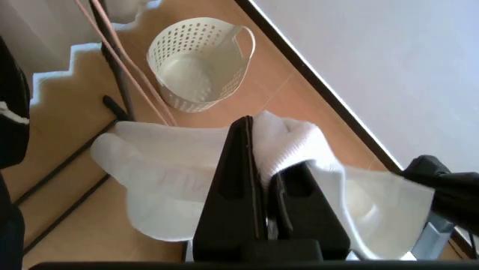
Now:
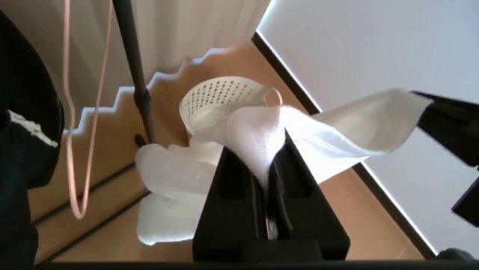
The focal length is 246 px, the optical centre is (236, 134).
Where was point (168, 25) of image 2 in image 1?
out of view
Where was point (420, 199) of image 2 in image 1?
[387, 121]
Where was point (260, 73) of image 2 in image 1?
[225, 12]
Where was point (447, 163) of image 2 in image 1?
[411, 84]
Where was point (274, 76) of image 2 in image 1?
[240, 13]
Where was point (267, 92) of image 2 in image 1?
[238, 32]
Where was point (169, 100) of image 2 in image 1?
[131, 53]
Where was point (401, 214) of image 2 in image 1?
[370, 137]
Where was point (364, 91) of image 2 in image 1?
[335, 20]
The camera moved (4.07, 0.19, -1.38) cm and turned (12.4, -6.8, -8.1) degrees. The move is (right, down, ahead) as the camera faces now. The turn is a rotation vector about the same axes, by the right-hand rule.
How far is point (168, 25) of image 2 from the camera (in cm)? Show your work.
Match in image 1: out of view, so can't triangulate
Estimated depth ≈ 104.8 cm
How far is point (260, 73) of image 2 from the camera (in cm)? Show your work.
Match in image 1: (225, 12)
Lens distortion: small
Corrected for the turn = (225, 12) rotated by (-12.4, 6.8, 8.1) degrees = (266, 74)
Shift in x = 266 - 260 = 6 px, too small to triangulate
Estimated depth ≈ 162.0 cm
